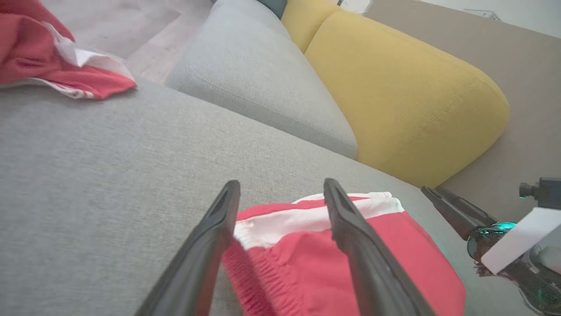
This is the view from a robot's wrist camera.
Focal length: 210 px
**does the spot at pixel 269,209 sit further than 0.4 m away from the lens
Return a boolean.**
false

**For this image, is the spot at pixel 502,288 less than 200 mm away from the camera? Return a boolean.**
false

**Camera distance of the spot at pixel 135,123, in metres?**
Its depth is about 0.219 m.

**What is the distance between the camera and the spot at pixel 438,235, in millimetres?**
About 377 mm.

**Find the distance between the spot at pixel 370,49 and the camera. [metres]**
That's 0.842 m.

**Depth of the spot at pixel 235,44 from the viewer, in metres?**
I'd estimate 0.639 m.

